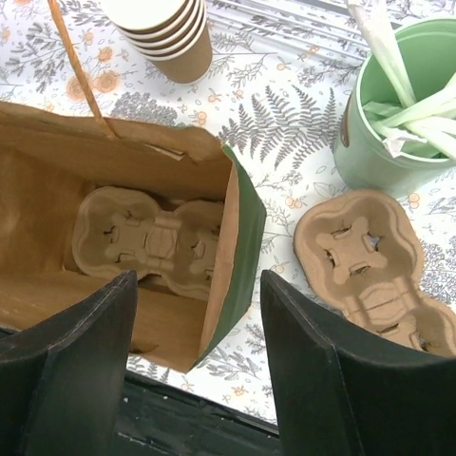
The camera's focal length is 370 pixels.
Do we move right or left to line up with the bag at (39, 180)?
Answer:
It's left for the bag at (39, 180).
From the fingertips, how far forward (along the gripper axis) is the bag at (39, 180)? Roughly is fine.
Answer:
0.18 meters in the pointing direction.
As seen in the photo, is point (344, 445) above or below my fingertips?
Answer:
Point (344, 445) appears below the fingertips in the photo.
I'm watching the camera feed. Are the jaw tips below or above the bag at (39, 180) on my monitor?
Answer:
The jaw tips appear below the bag at (39, 180) in the shot.
